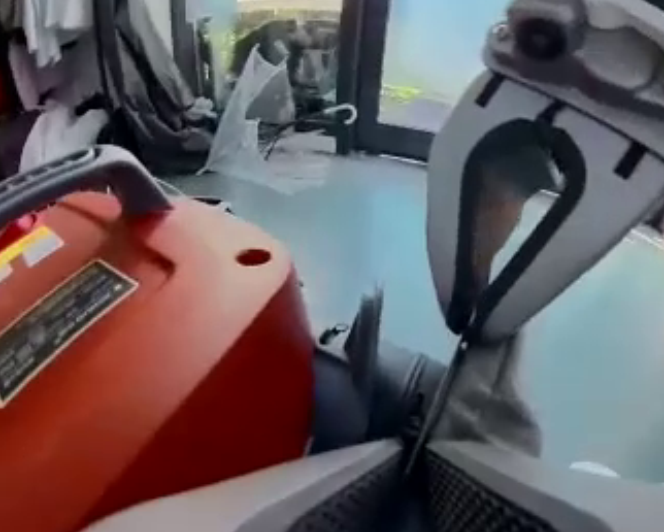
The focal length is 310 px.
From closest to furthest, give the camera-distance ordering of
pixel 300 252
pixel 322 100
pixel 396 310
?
pixel 396 310, pixel 300 252, pixel 322 100

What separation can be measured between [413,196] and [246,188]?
2.153 ft

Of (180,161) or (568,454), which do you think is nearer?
(568,454)

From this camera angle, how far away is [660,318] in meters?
0.627

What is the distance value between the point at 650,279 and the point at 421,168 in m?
1.138

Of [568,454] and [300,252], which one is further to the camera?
[300,252]

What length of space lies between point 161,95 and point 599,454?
1.848m

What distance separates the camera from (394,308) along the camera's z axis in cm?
75.7

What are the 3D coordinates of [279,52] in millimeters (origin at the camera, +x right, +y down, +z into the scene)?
(-330, -1148, 1569)

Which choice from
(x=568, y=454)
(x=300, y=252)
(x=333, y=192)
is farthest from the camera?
(x=333, y=192)

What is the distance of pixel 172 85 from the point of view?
1247 mm

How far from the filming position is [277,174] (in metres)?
1.335

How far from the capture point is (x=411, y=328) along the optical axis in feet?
2.305

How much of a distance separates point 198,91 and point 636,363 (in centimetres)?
233.6

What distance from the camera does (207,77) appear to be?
1745 mm

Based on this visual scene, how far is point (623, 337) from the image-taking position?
0.595 meters

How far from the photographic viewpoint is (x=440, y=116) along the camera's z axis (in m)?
1.333

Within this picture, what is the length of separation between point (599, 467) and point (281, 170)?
146.4 cm

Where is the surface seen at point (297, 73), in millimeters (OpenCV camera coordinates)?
(-223, -1046, 1611)

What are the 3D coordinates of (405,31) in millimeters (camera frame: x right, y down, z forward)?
(261, -1027, 1171)

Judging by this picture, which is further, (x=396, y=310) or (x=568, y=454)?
(x=396, y=310)

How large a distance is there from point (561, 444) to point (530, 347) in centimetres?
24.6

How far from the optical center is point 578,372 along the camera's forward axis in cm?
54.0
